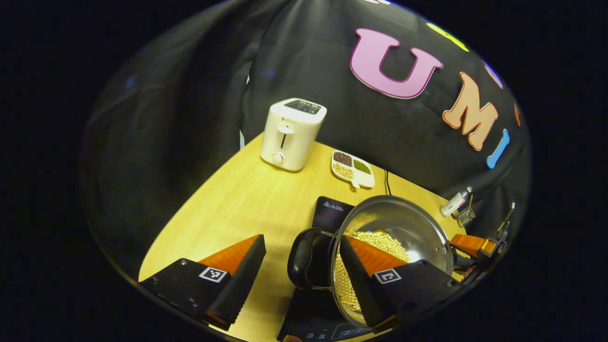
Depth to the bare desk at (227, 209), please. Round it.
I'd estimate 0.26 m.
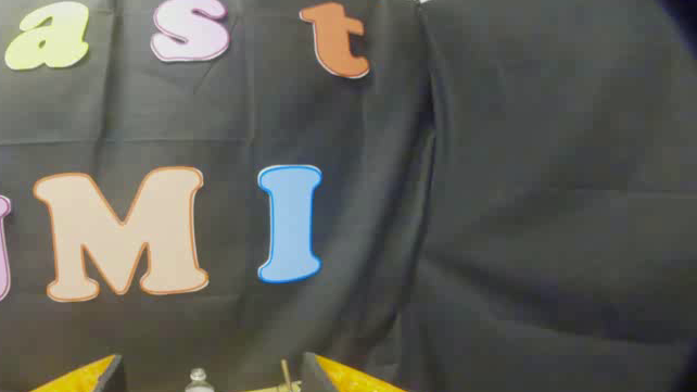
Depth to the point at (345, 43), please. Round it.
I'd estimate 0.96 m.
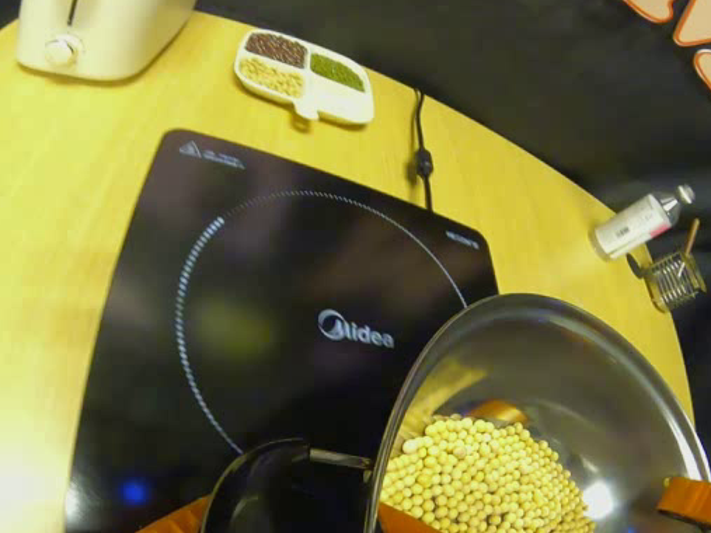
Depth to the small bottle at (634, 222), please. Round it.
I'd estimate 0.56 m.
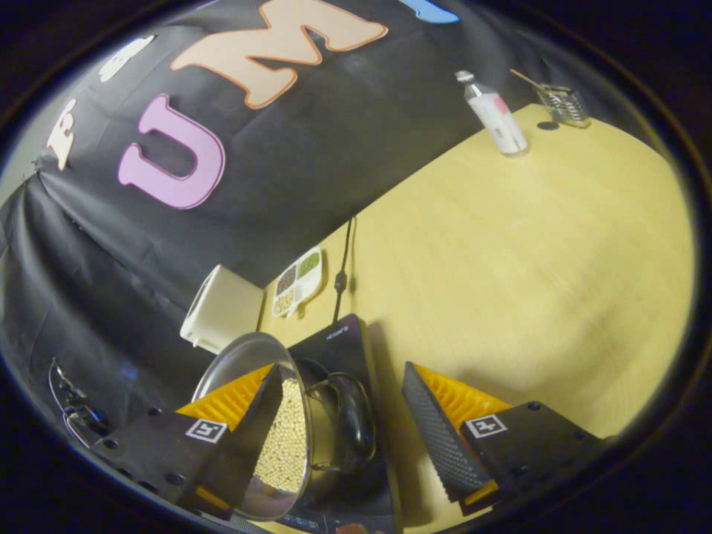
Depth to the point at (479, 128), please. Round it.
I'd estimate 0.42 m.
